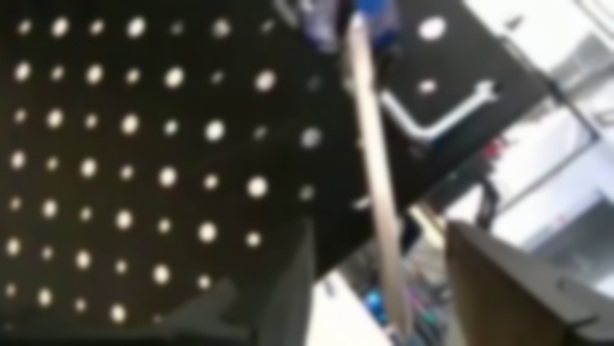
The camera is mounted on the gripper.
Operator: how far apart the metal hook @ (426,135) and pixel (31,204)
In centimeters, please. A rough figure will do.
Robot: ~17 cm
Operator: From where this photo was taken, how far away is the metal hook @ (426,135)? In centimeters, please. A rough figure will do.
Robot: It's roughly 14 cm from the lens.
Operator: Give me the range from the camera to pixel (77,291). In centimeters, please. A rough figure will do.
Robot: 19 cm or so.
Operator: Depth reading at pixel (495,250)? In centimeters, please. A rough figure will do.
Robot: 8 cm from the camera.
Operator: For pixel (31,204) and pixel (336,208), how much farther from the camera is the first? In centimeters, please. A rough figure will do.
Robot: It's 4 cm deeper.
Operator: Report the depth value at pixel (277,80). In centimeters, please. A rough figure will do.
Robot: Approximately 16 cm.
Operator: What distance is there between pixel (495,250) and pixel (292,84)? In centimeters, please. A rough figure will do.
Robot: 10 cm
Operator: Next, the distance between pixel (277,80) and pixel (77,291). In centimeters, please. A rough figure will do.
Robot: Straight line: 12 cm.
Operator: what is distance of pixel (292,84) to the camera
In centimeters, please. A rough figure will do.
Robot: Roughly 16 cm.
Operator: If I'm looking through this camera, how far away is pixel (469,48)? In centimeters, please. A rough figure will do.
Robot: That's 14 cm.
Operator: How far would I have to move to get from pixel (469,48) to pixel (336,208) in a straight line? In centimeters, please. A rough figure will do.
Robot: Straight line: 7 cm.
